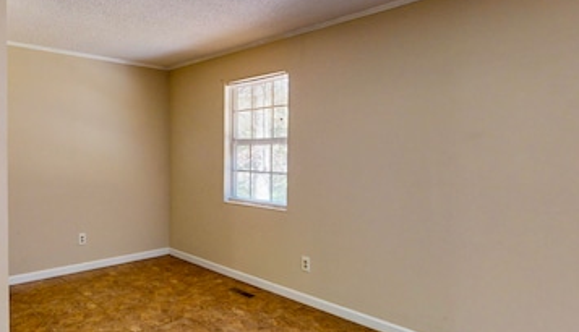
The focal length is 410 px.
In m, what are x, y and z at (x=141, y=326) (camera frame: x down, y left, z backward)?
(1.25, 1.16, -3.03)

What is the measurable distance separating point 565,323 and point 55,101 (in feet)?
14.8

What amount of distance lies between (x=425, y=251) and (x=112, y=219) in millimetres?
3372

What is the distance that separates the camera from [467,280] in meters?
2.89

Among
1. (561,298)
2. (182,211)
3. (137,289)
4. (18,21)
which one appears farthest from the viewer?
(182,211)

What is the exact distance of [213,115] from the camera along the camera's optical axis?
15.0 feet

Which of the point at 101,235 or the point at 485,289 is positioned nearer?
the point at 485,289

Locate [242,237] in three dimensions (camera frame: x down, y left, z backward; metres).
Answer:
(0.75, 0.53, -4.28)

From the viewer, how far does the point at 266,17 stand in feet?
10.8

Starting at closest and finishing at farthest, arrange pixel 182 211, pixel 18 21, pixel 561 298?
pixel 561 298 < pixel 18 21 < pixel 182 211

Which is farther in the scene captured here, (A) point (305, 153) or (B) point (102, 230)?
(B) point (102, 230)

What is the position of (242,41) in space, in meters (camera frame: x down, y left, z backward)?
(-1.24, 0.50, -3.98)

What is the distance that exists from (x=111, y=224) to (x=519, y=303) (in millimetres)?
3909

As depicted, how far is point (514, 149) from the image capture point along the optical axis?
2708 mm

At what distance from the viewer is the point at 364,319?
3359 mm

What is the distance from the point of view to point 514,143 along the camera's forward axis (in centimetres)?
271

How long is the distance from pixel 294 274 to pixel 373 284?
80 centimetres

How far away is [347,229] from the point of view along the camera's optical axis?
11.3 feet

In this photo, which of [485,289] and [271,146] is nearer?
[485,289]

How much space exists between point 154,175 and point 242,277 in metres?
1.76

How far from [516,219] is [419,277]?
0.74 metres

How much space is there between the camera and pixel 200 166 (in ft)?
15.5

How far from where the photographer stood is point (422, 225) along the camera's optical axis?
10.1 feet
